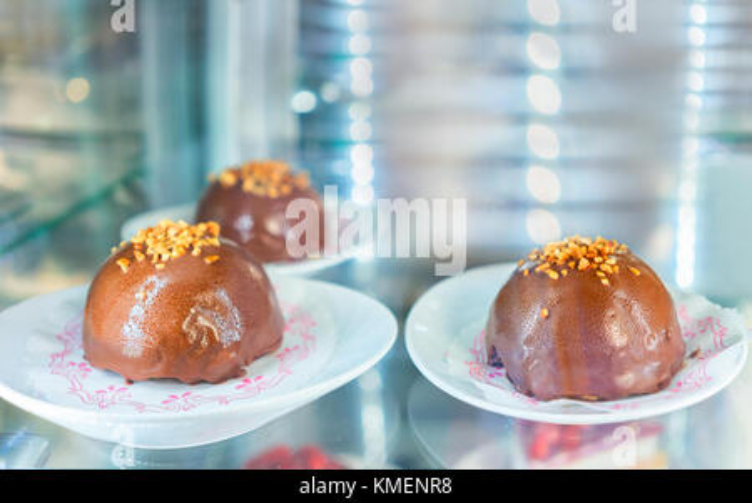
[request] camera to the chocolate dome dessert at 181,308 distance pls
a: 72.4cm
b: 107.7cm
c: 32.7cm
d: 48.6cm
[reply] d
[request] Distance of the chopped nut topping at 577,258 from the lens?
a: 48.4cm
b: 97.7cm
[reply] a
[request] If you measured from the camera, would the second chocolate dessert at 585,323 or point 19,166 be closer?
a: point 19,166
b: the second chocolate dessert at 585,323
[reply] b
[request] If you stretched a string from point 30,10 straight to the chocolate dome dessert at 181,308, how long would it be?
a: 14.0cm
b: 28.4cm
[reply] b
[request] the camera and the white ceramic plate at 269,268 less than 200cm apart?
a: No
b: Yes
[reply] b
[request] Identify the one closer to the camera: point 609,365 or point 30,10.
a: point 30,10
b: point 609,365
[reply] b
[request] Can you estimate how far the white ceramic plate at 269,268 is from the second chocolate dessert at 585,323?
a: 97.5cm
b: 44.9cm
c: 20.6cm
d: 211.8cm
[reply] c
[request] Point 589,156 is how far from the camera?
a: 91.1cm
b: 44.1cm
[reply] a
